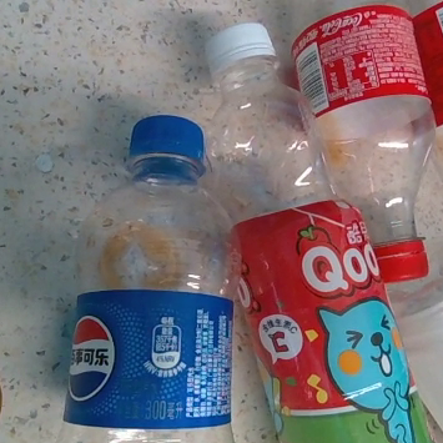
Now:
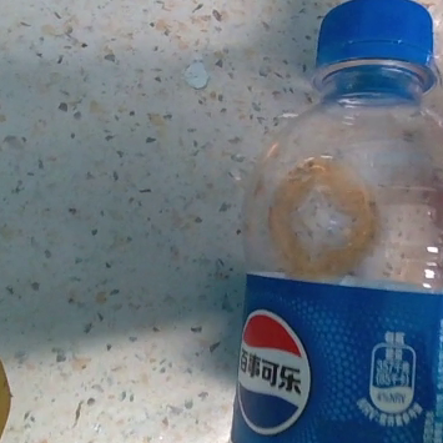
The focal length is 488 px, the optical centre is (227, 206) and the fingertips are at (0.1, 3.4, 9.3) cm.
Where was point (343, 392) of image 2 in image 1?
[135, 358]
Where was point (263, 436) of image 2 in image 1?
[83, 401]
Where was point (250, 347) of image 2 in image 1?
[77, 345]
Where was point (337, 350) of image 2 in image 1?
[131, 331]
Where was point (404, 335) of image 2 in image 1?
[174, 318]
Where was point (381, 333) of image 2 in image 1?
[159, 318]
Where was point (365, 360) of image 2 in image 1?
[148, 335]
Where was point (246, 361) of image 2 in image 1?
[74, 356]
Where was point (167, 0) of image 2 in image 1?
[23, 110]
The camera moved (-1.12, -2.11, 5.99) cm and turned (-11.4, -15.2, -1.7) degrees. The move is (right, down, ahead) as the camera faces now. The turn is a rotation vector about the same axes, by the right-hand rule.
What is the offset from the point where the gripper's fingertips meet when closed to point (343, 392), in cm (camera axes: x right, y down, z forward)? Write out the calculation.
Same point in image 1: (135, 358)
Lens distortion: small
With the camera's turn undone = (135, 358) rotated by (11.4, 15.2, 1.7) degrees = (264, 254)
Disparity in y = 254 - 392 = -138 px
Pixels from centre = 254 - 206 = 48 px
Depth = (focal length × move down - pixels from centre × move ahead) / disparity = (488 × (-2.11) - 48 × 5.99) / (-138) = (-1029.68 - 287.52) / (-138) = -1317.2 / (-138) = 9.5 cm
Right of the camera = (x - centre x) × depth / focal length = (343 - 227) × 9.5 / 488 = 2.3 cm
Down from the camera = (y - centre y) × depth / focal length = (392 - 206) × 9.5 / 488 = 3.6 cm
From the fingertips = (right, down, depth) - fingertips = (2.3, 3.6, 9.5) - (0.1, 3.4, 9.3) = (2.2, 0.2, 0.2) cm
Would the fingertips close on that exact spot? maybe
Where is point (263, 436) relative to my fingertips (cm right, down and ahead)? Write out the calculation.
Same point in image 1: (83, 401)
Lens distortion: small
With the camera's turn undone = (83, 401) rotated by (11.4, 15.2, 1.7) degrees = (217, 287)
Disparity in y = 287 - 436 = -149 px
Pixels from centre = 287 - 206 = 81 px
Depth = (focal length × move down - pixels from centre × move ahead) / disparity = (488 × (-2.11) - 81 × 5.99) / (-149) = (-1029.68 - 485.19) / (-149) = -1514.87 / (-149) = 10.2 cm
Right of the camera = (x - centre x) × depth / focal length = (263 - 227) × 10.2 / 488 = 0.8 cm
Down from the camera = (y - centre y) × depth / focal length = (436 - 206) × 10.2 / 488 = 4.8 cm
From the fingertips = (right, down, depth) - fingertips = (0.8, 4.8, 10.2) - (0.1, 3.4, 9.3) = (0.7, 1.4, 0.9) cm
Would the fingertips close on that exact spot? maybe
